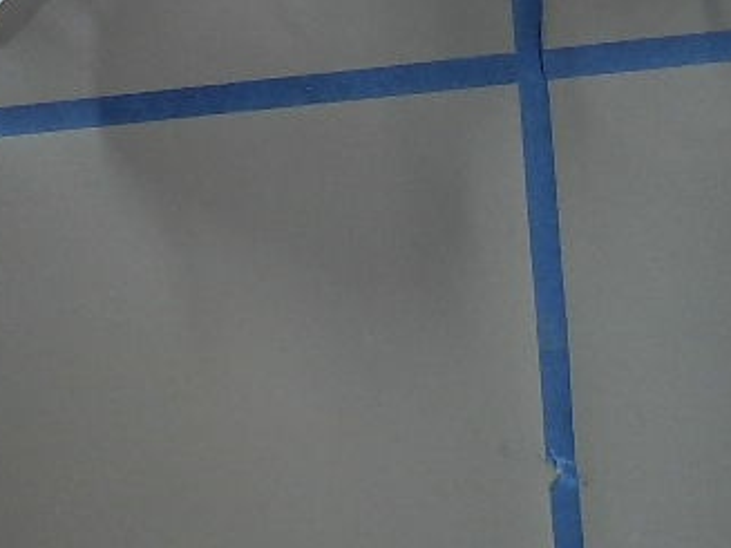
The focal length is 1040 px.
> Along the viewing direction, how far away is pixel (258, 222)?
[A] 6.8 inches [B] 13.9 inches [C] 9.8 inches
[B] 13.9 inches
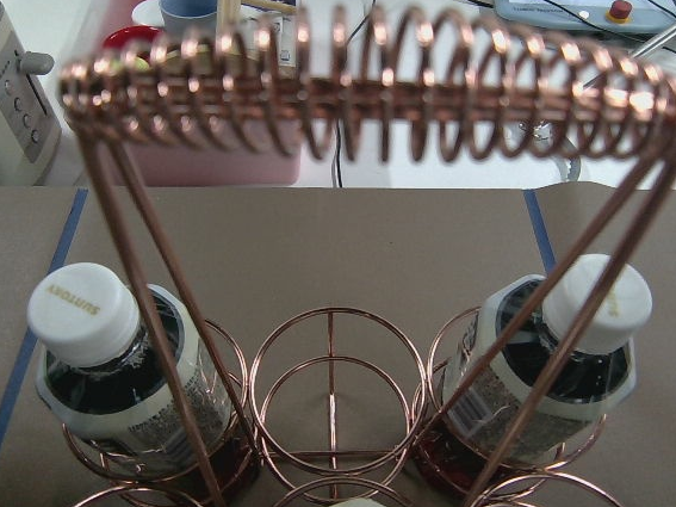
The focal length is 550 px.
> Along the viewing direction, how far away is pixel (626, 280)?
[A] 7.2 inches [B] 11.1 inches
[A] 7.2 inches
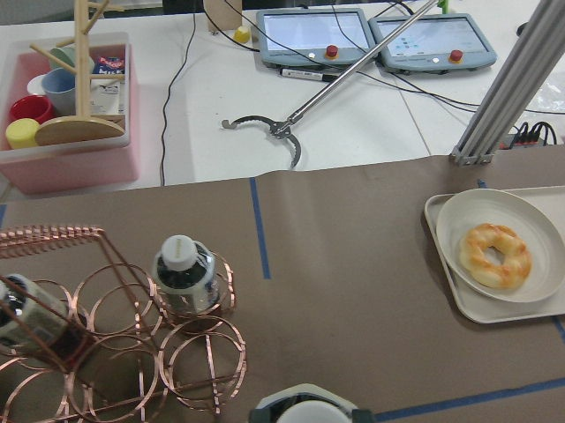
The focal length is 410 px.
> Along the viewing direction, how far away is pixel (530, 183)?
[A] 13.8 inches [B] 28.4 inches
[B] 28.4 inches
